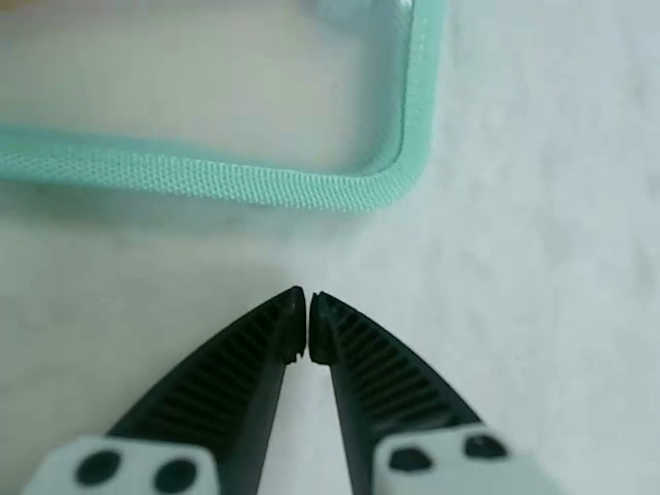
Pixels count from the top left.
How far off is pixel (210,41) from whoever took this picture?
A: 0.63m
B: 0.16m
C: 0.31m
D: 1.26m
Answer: B
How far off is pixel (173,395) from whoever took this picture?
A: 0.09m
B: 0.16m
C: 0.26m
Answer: A
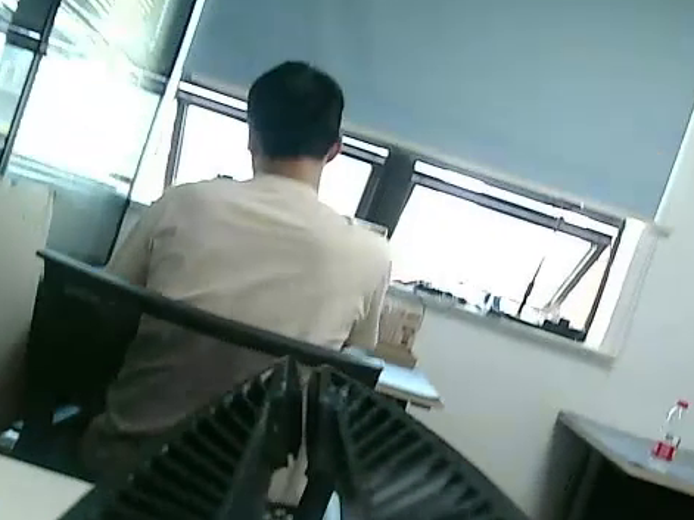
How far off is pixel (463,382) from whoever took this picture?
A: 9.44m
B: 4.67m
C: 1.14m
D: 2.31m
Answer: D
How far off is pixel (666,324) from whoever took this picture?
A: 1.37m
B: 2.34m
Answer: B
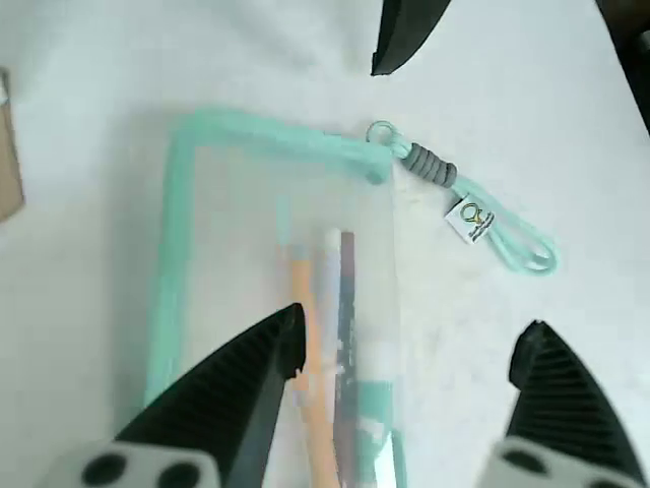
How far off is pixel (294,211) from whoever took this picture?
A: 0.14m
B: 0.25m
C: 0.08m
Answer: B
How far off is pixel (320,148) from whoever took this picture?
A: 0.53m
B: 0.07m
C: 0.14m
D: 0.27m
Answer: D
